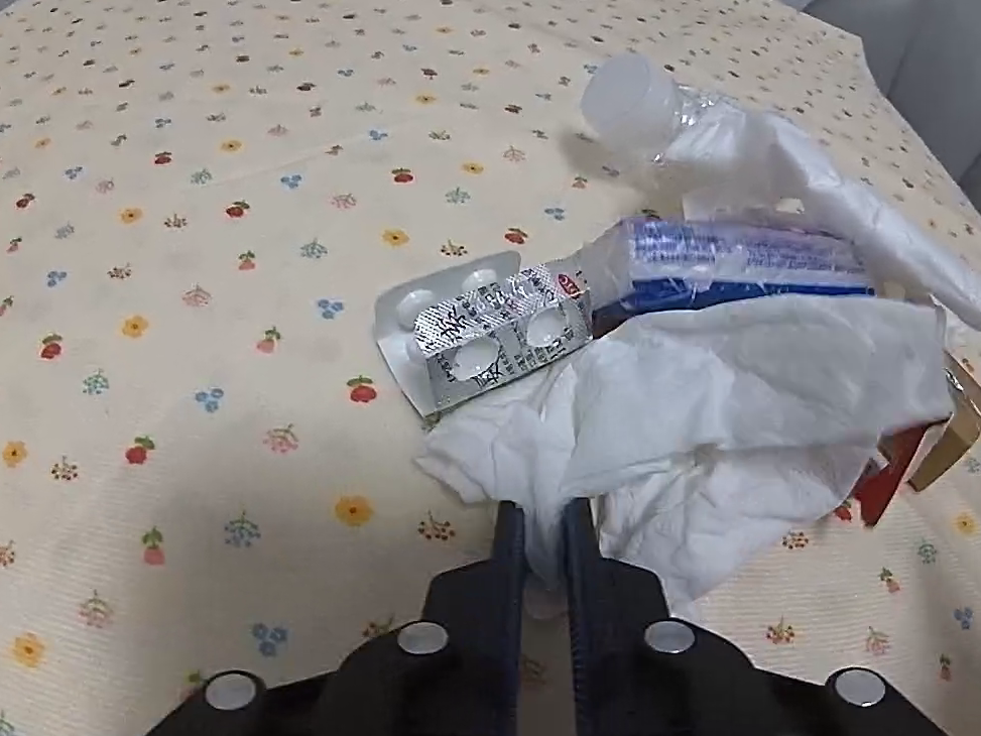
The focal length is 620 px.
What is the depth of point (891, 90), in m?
0.559
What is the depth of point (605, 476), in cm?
11.9
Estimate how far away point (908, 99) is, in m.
0.551
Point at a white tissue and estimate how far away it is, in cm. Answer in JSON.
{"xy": [720, 430], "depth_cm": 11.4}
